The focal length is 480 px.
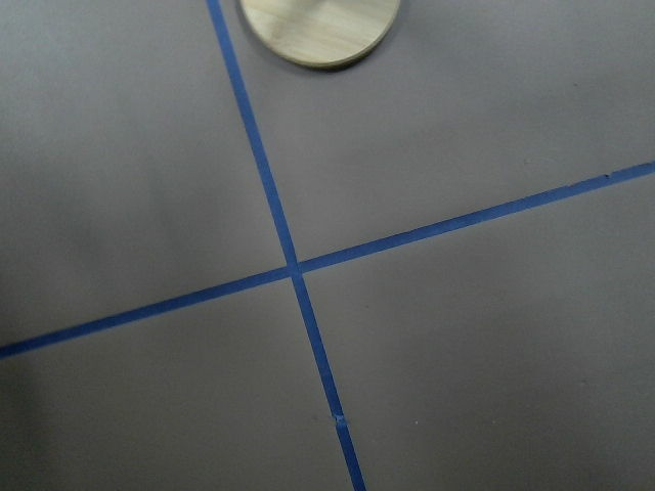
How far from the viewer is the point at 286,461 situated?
0.404m

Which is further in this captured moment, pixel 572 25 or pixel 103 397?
pixel 103 397

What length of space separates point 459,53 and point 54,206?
1.149ft

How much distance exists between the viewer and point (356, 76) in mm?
381

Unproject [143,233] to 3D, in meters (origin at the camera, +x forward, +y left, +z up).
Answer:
(0.391, 0.151, 0.012)

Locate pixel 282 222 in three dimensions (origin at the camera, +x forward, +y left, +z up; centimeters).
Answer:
(39.0, 3.7, 2.1)

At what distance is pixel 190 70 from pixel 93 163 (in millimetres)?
110

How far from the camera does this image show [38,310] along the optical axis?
0.397 meters

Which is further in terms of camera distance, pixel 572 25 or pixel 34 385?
pixel 34 385

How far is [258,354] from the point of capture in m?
0.398

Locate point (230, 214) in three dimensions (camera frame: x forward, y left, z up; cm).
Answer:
(39.0, 8.0, 2.8)

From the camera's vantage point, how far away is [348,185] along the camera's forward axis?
387 mm

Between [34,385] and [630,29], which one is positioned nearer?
[630,29]

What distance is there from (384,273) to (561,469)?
225 millimetres

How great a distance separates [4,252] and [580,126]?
0.482 m

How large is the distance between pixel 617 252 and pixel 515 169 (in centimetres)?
10.9

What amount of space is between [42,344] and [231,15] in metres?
0.313

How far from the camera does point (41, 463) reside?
0.406 meters

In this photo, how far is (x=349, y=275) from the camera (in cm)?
39.2

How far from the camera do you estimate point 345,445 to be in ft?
1.321

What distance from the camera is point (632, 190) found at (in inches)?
15.17
